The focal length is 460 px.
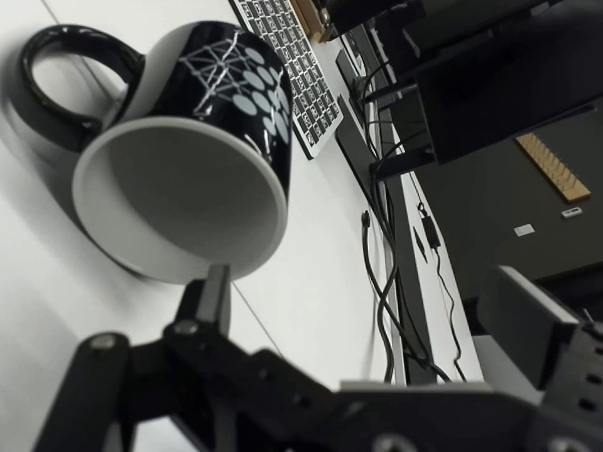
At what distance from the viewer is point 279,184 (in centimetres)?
16.4

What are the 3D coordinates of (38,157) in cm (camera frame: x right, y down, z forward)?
(-10.7, -2.8, 18.0)

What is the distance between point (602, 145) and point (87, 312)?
525.2 cm

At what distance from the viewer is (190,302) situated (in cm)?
13.1

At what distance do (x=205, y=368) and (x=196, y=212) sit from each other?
115 mm

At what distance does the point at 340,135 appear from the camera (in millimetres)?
774

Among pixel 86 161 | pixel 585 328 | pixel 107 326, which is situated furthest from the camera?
pixel 107 326

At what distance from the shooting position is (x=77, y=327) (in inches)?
6.60

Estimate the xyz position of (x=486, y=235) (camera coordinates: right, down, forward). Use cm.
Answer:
(173.8, 9.2, 450.6)

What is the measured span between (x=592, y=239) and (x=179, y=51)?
15.432 ft

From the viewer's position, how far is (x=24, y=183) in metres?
0.169

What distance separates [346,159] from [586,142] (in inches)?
184.27

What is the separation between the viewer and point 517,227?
14.527 feet

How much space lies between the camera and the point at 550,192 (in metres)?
4.478

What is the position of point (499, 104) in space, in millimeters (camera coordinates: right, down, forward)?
(272, -168, 659)

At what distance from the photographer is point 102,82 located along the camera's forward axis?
23.8 cm

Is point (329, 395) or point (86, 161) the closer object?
point (329, 395)

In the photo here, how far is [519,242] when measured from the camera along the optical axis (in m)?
4.361

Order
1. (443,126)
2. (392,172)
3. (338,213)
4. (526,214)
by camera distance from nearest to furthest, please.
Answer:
(338,213) → (443,126) → (392,172) → (526,214)

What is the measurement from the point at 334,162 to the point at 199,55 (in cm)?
50.5

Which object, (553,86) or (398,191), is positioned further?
(398,191)

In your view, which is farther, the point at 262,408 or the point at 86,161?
the point at 86,161

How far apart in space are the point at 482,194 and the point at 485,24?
4.129 meters
